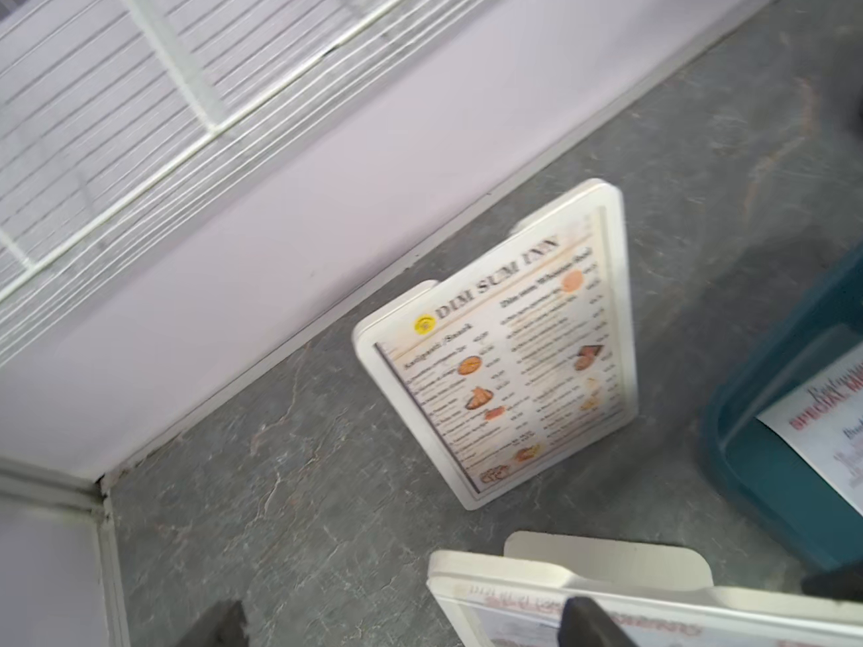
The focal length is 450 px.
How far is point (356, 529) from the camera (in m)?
0.43
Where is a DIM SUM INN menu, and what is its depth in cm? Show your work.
Pixel: (495, 355)
Opposite edges: (407, 424), (628, 289)
Span in the image = sqrt((628 - 407)^2 + (424 - 289)^2) = 259 px
Actual span ≈ 16.8 cm
Depth = focal length * actual span / span in the image = 450 * 16.8 / 259 = 29.2 cm
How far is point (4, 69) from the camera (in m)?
0.30
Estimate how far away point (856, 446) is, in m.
0.33
